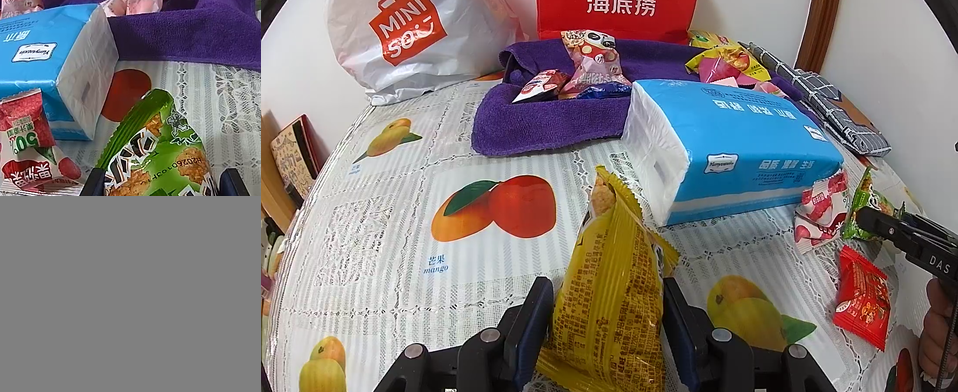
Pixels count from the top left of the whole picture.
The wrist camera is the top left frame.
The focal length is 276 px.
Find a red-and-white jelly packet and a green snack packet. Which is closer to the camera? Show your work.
Red-and-white jelly packet: at (21, 145), depth ~ 12.4 cm
Green snack packet: at (159, 181), depth ~ 9.5 cm
Comparison: 9.5 < 12.4
Closer to the camera: green snack packet
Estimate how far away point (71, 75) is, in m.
0.142
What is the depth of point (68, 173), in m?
0.135
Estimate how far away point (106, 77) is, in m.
0.195
